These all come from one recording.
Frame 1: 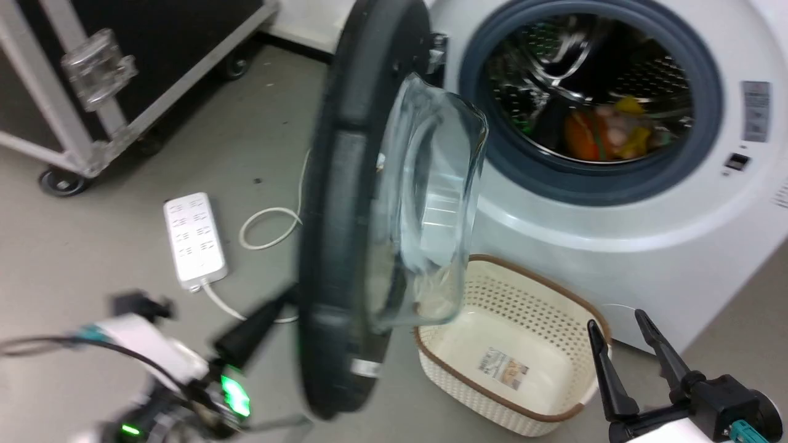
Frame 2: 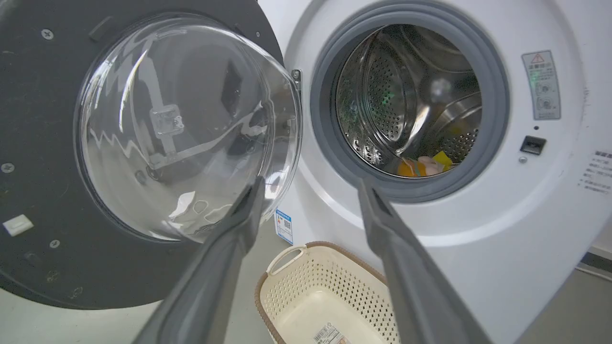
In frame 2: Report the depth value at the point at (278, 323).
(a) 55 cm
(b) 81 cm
a
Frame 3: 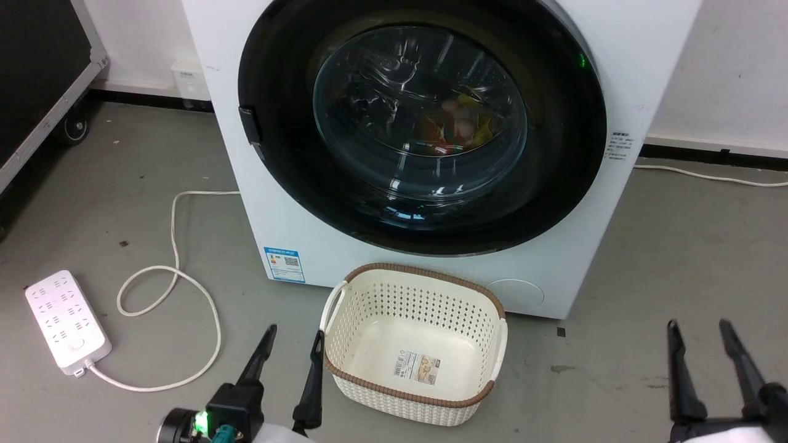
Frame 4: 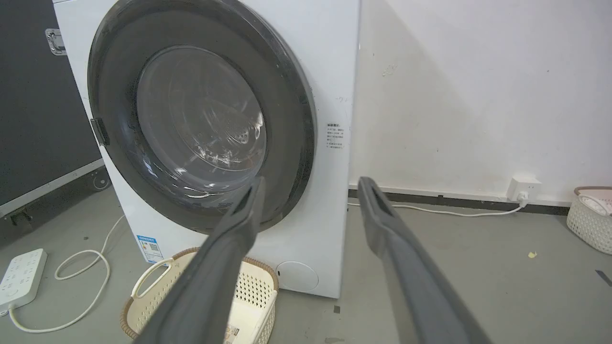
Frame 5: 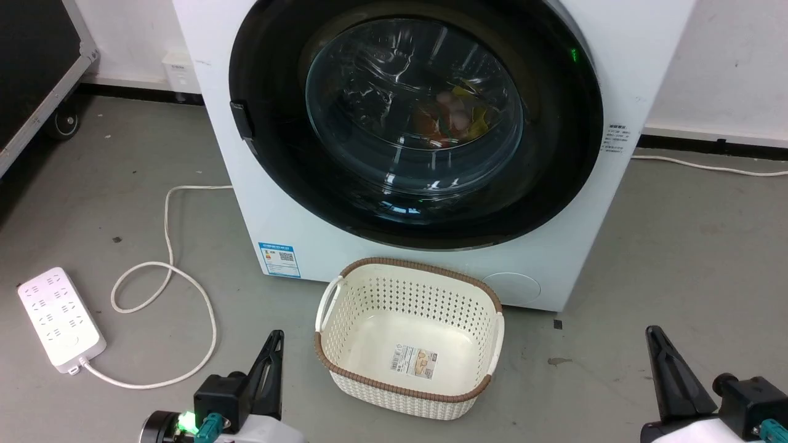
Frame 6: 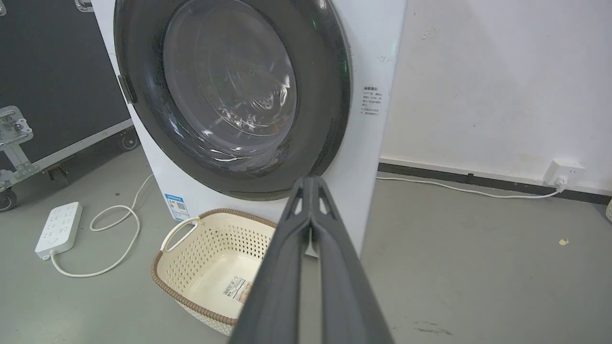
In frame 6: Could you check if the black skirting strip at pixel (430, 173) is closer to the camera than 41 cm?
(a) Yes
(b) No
b
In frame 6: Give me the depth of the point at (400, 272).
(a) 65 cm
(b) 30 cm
a
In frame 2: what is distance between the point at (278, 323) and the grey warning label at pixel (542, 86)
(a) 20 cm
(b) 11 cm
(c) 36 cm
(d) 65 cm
d
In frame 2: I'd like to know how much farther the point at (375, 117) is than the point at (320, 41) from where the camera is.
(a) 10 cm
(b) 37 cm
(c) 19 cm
b
